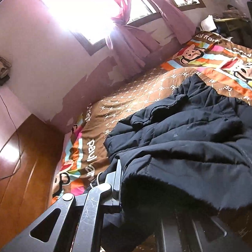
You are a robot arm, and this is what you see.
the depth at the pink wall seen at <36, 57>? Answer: about 81.7cm
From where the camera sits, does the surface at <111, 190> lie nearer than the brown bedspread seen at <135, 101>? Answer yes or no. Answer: yes
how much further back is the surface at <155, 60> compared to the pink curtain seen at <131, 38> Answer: about 15.6cm
